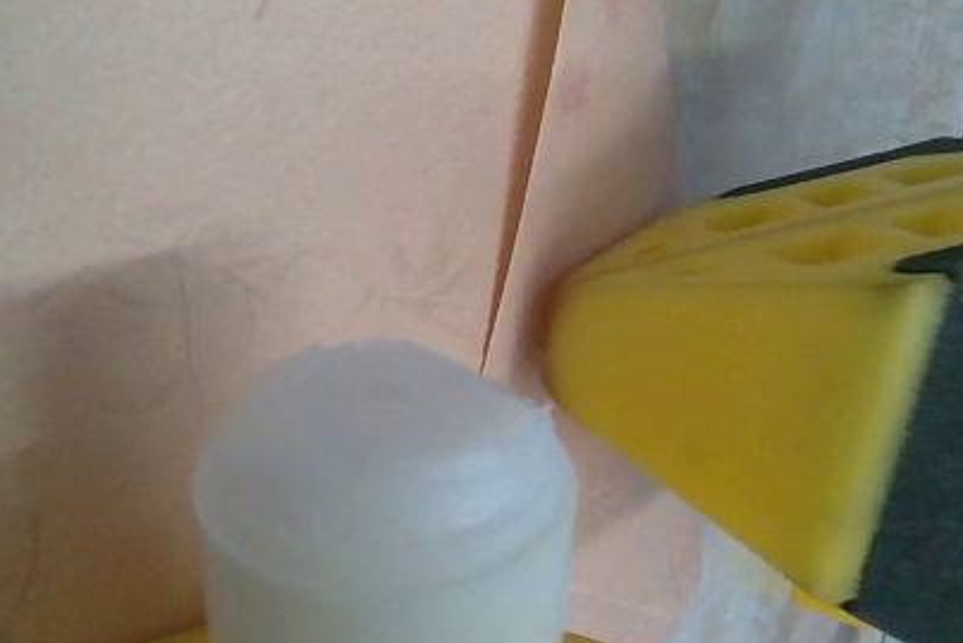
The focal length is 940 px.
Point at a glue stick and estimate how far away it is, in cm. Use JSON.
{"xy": [381, 562], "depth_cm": 4.8}
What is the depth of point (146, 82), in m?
0.073
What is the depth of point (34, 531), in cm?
7.4
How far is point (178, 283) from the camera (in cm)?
7.9
